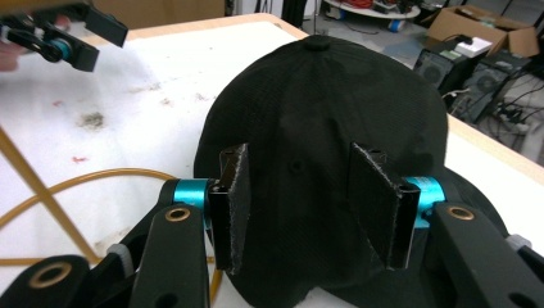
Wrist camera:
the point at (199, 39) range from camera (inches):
17.2
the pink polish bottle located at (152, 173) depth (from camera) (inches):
No pink polish bottle in this image.
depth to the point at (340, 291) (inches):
6.6
